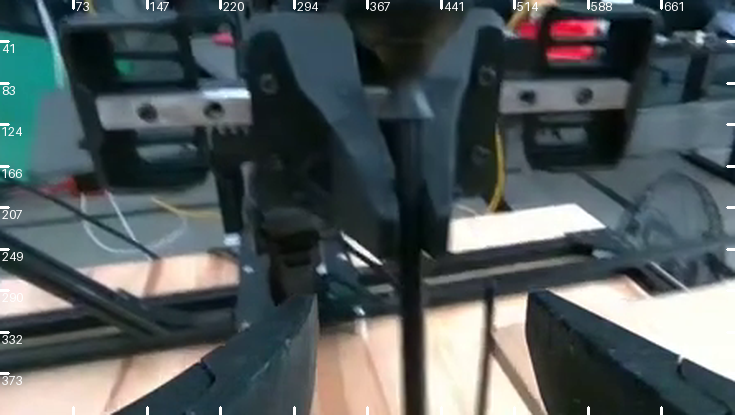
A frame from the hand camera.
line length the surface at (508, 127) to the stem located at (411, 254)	10 centimeters
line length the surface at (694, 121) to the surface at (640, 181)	80 centimeters
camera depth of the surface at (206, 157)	19 centimeters
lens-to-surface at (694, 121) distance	325 centimeters
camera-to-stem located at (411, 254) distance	11 centimeters
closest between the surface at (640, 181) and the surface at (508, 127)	the surface at (508, 127)
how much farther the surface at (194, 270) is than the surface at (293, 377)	55 centimeters
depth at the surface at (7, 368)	49 centimeters
